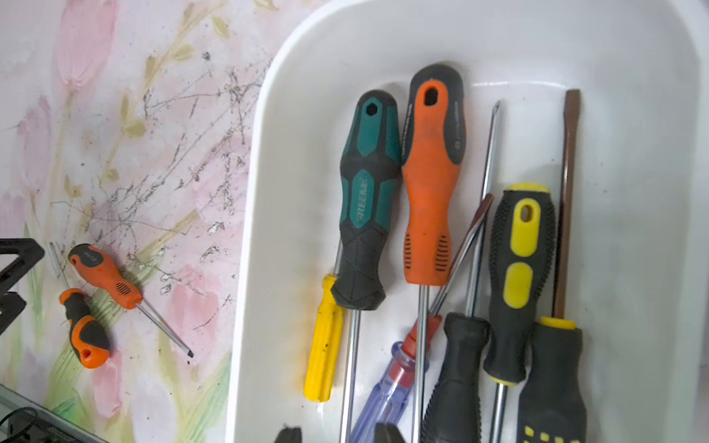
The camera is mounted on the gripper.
(1) Please tell me the depth of the point at (x=524, y=388) as seen from the camera. A rough figure will do. Spell it out.
Solution: Sixteen centimetres.
(2) Please estimate how far the point at (x=524, y=388) lies from the point at (x=609, y=292). A rough figure will do. Spell it out.
Solution: Five centimetres.
(3) Find the depth of the point at (x=186, y=97). A rough figure will do. Spell it out.
Solution: Twenty-nine centimetres.
